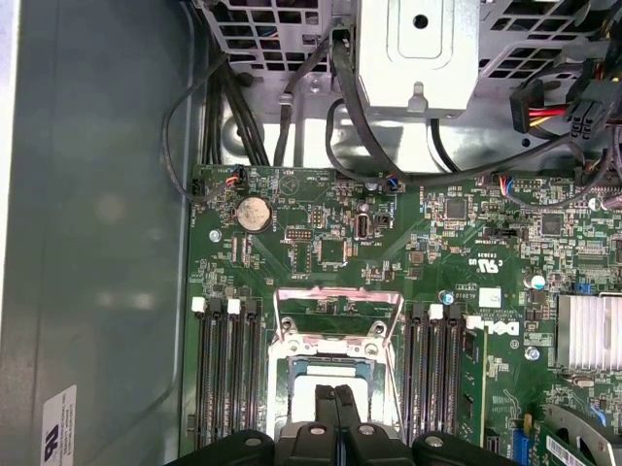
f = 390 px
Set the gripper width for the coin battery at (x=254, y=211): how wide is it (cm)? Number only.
2.1
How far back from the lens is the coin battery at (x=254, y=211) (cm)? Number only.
23.1
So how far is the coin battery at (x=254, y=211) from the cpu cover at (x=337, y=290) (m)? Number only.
0.070
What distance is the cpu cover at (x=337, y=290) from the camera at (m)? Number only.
0.233
